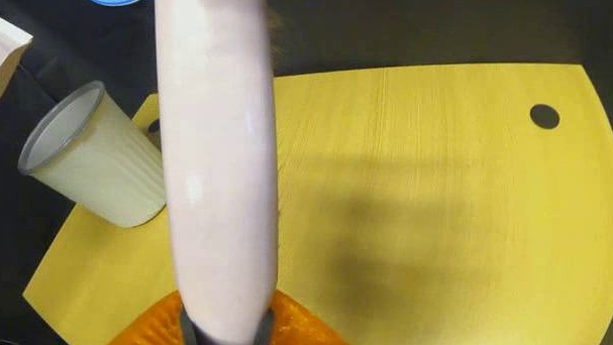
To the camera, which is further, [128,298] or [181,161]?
[128,298]

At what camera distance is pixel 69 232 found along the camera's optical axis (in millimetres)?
596

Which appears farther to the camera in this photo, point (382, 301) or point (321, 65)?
point (321, 65)

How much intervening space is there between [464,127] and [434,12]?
0.23 metres

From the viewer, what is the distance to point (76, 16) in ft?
1.74

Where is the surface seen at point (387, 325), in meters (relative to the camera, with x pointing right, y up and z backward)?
(0.107, -0.200, -0.335)

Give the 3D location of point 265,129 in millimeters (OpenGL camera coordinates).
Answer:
(-13, 15, -99)

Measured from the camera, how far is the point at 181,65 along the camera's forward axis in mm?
86

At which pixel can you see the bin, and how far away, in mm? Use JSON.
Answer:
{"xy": [97, 160], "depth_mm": 400}

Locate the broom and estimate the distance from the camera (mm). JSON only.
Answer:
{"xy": [218, 155], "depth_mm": 91}

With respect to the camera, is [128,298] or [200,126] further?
[128,298]

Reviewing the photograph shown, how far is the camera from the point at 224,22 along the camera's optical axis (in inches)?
3.37

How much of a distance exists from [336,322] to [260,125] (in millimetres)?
346

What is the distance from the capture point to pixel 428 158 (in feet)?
1.48

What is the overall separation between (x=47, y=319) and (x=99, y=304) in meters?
0.18

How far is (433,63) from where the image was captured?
0.58 metres

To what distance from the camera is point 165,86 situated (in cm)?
9.1

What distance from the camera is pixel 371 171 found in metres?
0.47

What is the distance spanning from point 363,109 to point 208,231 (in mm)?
495
